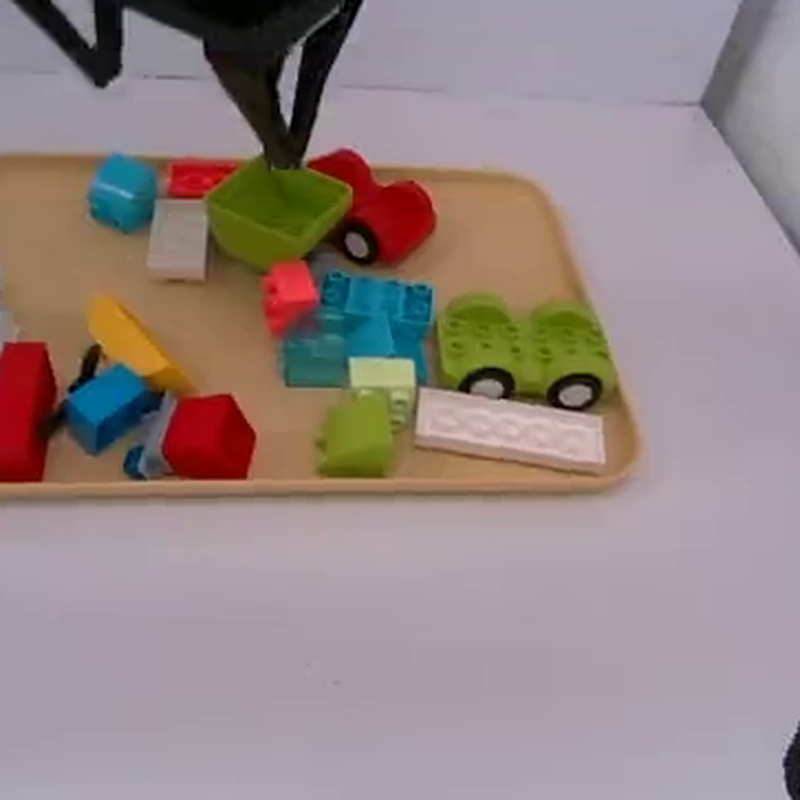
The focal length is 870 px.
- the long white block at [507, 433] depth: 43.3 cm.
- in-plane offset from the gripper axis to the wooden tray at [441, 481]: Right: 2.8 cm / down: 13.2 cm.
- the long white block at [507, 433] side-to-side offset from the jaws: Right: 6.2 cm.
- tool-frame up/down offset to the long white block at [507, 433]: Down: 11.9 cm.
